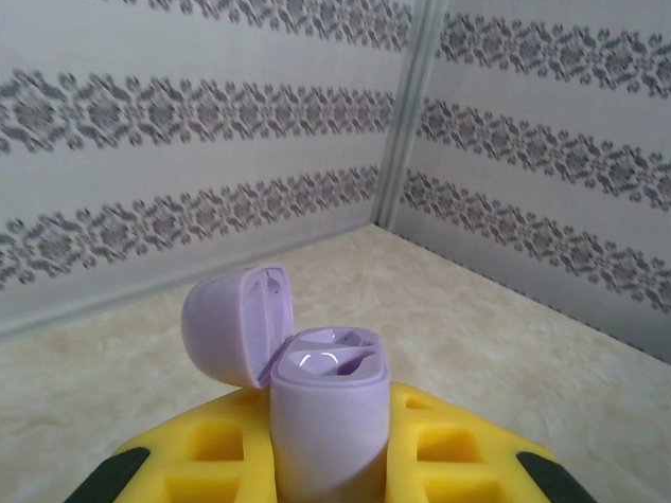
The nearer to the camera, of the spot at column 504, row 132 and the light purple charging case located at column 328, row 420, is the light purple charging case located at column 328, row 420.
Given the spot at column 659, row 325 and the spot at column 133, row 169, the farther one from the lens is the spot at column 659, row 325.
Looking through the camera, the spot at column 31, row 50 is about 13.6 inches away.
From the lens, the spot at column 334, row 167 is about 27.9 inches away.
Of the two, the spot at column 348, row 163 and the spot at column 544, row 317, the farther is the spot at column 348, row 163.
The Euclidean distance from the light purple charging case located at column 328, row 420 to the spot at column 544, row 317 measures 24.2 inches.
